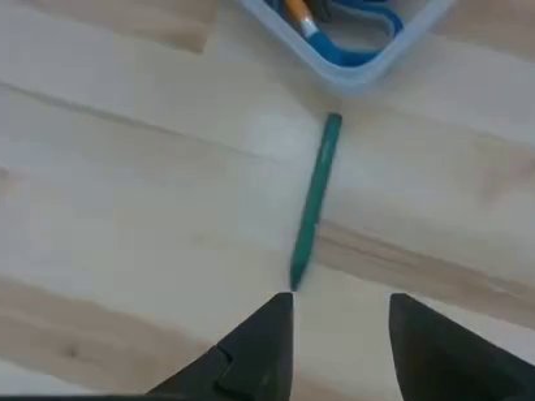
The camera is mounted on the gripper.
Viewing this photo on a small screen that starts at the top and scrolls down, which of the scissors at <324, 44> or the green pencil at <305, 241> comes into view last?
the green pencil
Suppose the image is rotated 180 degrees. Which of the scissors at <324, 44> or the green pencil at <305, 241> would end up nearer the top edge?
the green pencil
